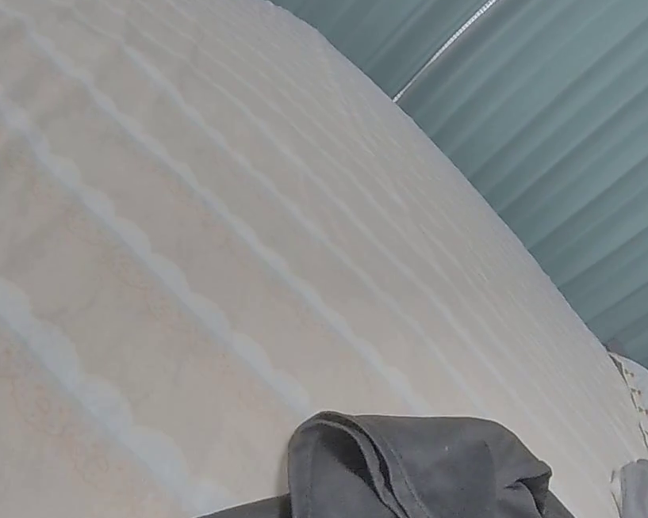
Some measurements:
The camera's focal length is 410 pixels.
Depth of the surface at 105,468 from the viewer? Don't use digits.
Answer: twelve centimetres
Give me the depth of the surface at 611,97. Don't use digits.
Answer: one hundred thirty-two centimetres
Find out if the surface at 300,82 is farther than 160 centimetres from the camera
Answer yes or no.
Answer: no
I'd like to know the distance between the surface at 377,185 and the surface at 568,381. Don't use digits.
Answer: forty-five centimetres
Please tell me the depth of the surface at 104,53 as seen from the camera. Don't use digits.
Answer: thirty-two centimetres
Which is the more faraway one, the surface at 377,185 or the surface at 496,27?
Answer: the surface at 496,27
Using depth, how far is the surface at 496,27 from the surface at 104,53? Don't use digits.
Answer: one hundred fifty-one centimetres
